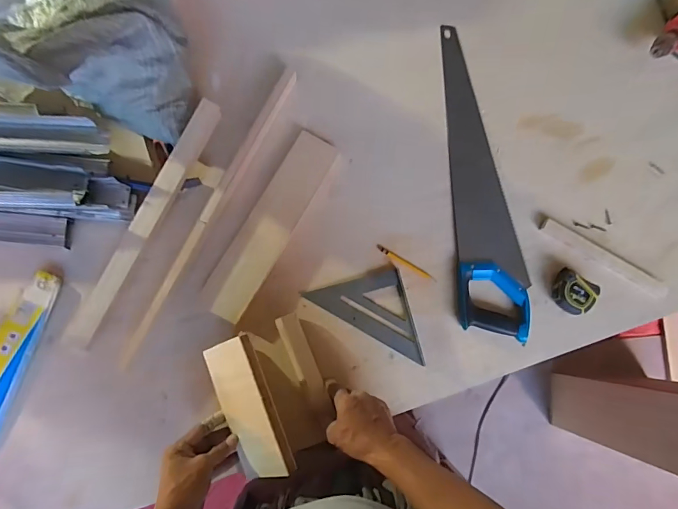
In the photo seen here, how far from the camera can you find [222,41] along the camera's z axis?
77.9 centimetres

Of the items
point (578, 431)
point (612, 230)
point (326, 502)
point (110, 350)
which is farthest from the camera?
point (578, 431)

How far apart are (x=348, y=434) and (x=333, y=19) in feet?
2.483

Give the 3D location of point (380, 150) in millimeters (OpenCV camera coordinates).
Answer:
(79, -191, 753)

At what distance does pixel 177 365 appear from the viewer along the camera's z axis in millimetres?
680

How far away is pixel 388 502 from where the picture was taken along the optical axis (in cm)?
55.8

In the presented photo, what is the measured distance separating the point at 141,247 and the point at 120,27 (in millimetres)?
326

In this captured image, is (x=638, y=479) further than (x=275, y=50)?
Yes

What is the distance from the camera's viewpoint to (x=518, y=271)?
72.8 cm

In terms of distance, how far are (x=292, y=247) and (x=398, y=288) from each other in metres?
0.201

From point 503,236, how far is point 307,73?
476 mm

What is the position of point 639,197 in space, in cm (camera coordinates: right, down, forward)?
(58.6, -11.1, 74.7)

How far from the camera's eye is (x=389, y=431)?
0.561 metres

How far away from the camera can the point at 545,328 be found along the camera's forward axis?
712 millimetres

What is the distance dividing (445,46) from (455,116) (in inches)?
5.79

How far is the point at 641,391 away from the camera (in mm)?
1022

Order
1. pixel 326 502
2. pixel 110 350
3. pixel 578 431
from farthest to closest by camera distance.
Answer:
1. pixel 578 431
2. pixel 110 350
3. pixel 326 502

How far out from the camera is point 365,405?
57.9cm

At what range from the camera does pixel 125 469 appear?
2.183 ft

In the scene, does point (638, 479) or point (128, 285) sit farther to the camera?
point (638, 479)

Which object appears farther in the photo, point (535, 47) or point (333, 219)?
point (535, 47)

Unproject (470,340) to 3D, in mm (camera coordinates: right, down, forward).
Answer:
(240, 157, 709)

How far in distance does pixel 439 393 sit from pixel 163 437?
46.4 centimetres
